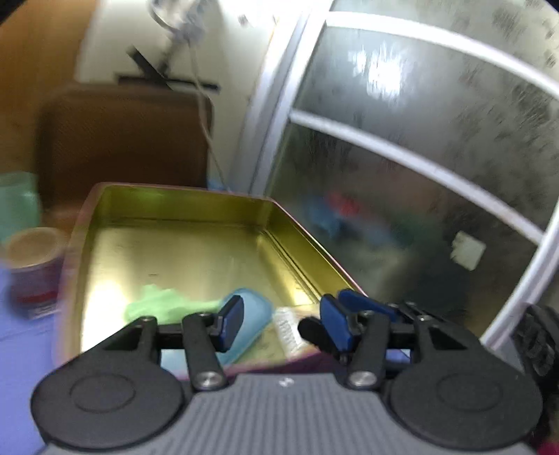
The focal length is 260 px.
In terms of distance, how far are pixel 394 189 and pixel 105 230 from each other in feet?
1.603

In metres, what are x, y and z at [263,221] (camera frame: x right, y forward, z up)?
(-0.040, 0.474, 0.032)

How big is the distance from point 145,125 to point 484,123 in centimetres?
58.2

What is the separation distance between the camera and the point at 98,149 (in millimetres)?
332

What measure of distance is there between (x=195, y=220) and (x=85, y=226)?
0.210 meters

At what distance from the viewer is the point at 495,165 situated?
1.037 ft

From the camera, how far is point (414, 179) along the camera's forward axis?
420mm

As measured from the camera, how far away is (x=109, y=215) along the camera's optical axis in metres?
0.332

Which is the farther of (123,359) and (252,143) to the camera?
(252,143)

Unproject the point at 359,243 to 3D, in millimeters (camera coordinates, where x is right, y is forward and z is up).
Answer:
(148, 518, -8)

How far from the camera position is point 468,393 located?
4.7cm

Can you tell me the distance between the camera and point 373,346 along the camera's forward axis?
0.075 metres

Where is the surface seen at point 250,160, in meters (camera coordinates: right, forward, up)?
(-0.087, 0.616, 0.193)

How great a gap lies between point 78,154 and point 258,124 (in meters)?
0.400

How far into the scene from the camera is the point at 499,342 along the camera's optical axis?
31.2cm

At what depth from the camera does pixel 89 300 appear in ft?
0.696

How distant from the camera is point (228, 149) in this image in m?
0.593

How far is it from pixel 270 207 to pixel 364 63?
35.4 centimetres

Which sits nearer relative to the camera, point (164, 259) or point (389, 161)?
point (164, 259)

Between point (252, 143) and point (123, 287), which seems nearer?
point (123, 287)

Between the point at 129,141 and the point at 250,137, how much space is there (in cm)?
29.3

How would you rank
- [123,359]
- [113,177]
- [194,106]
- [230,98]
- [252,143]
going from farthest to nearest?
[252,143], [230,98], [194,106], [113,177], [123,359]

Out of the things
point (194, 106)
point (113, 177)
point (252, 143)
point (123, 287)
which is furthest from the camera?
point (252, 143)
